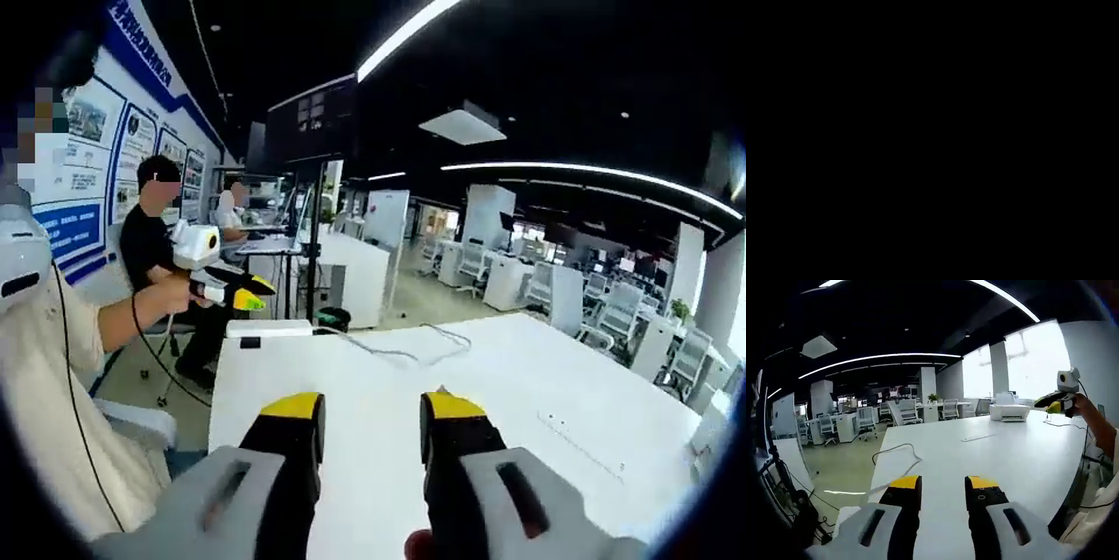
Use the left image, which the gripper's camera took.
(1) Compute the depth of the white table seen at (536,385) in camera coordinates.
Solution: about 46.8 cm
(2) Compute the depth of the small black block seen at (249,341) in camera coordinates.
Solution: about 51.4 cm
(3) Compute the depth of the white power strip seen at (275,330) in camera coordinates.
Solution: about 57.2 cm
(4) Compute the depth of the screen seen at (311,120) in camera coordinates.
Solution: about 82.9 cm
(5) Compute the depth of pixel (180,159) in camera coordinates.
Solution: about 203.7 cm
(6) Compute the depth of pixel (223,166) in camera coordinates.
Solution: about 391.0 cm
